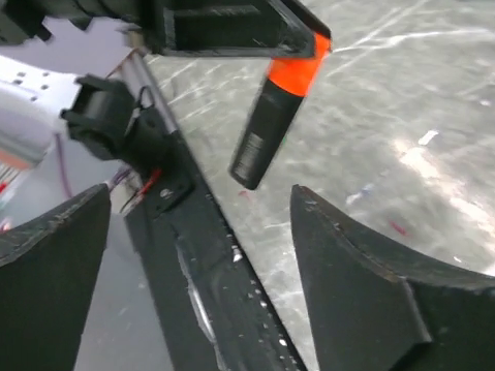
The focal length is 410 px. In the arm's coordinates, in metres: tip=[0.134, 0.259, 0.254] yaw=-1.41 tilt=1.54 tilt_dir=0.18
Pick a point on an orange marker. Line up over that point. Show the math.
Orange marker: at (290, 76)
Going straight down, the gripper lands at: (405, 326)
Offset right in the image ~ 0.022 m (as if seen from straight overhead; perspective puts the point's pixel left of the landing spot)
Offset up in the image ~ 0.089 m
Image right, in the arm's axes = (cos(yaw), sin(yaw)) = (cos(-1.41), sin(-1.41)) = (0.160, -0.987)
Image up, in the arm's axes = (-sin(yaw), cos(yaw)) = (0.987, 0.160)
Move = offset right * image right + offset up * image up = 0.022 * (0.160, -0.987) + 0.089 * (0.987, 0.160) = (0.091, -0.007) m
Goal = tip + move = (0.134, 0.259) + (0.091, -0.007) = (0.225, 0.252) m
Length of the move = sqrt(0.091**2 + (-0.007)**2) = 0.091 m
Lined up to begin with (within 0.02 m)? 0.091 >= 0.02, so no
